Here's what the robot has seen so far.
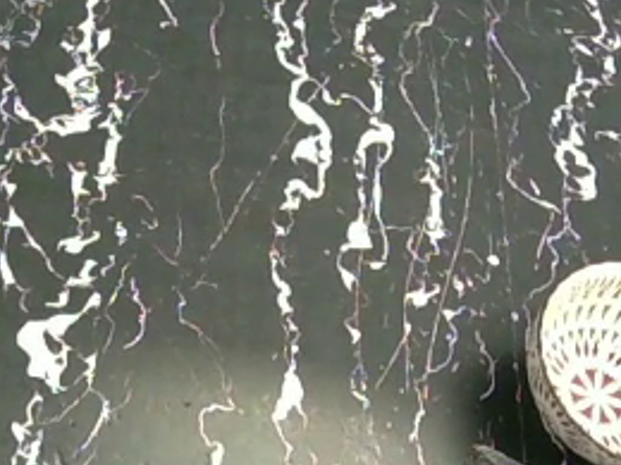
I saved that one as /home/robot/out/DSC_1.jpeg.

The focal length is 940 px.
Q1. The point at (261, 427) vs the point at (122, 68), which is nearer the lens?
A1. the point at (261, 427)

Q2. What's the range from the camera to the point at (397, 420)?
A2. 48.1cm

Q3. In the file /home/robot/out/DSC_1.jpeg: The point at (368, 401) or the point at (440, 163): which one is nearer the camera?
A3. the point at (368, 401)

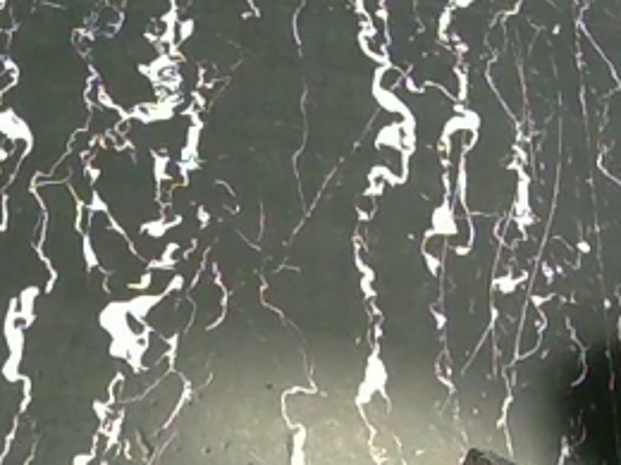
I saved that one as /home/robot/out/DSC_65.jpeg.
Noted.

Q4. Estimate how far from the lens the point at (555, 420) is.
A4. 47.8cm

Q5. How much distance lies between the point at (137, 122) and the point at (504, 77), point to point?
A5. 22.9cm

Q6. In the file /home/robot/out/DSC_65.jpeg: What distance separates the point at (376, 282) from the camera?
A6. 50.1cm

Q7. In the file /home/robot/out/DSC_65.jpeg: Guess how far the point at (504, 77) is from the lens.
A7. 60.3cm

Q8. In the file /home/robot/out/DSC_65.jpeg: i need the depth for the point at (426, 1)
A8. 62.6cm

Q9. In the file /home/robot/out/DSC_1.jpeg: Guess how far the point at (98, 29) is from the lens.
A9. 56.3cm

